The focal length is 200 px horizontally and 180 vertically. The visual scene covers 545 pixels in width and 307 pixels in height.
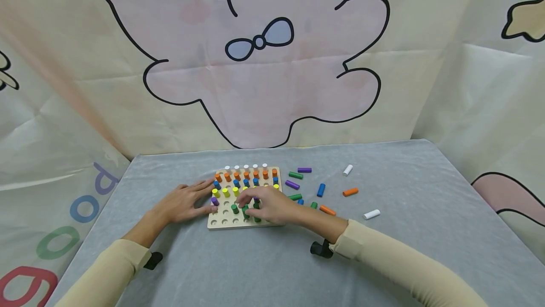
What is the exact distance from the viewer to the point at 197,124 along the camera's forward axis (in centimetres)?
60.6

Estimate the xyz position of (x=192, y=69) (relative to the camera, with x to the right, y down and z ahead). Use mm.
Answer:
(-193, -236, 493)

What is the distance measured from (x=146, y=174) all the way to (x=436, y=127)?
931mm

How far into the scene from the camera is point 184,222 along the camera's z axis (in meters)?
0.490

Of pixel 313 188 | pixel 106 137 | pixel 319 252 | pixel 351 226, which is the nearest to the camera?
pixel 351 226

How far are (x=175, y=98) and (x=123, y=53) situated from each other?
14.5 centimetres

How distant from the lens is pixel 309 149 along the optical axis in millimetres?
659

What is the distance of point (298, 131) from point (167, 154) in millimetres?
453

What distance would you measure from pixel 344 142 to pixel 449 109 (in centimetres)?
30.5

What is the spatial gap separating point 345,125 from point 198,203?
1.653ft

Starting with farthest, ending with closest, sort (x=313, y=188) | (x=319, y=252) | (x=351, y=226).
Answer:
(x=313, y=188)
(x=319, y=252)
(x=351, y=226)

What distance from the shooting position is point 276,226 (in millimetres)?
471

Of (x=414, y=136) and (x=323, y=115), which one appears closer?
(x=323, y=115)

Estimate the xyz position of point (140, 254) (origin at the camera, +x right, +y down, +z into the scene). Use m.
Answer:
(-0.230, 0.193, 0.350)

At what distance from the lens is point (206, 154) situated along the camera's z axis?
2.182 feet

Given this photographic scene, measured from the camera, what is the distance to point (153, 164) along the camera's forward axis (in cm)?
64.7

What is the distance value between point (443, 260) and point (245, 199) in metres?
0.442

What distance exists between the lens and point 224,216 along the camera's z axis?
49.2 cm

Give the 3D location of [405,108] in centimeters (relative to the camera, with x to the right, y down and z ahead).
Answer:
(39.8, -15.2, 58.0)

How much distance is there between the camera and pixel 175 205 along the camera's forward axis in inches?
18.04

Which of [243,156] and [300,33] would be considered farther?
[243,156]

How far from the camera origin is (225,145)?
2.164 feet
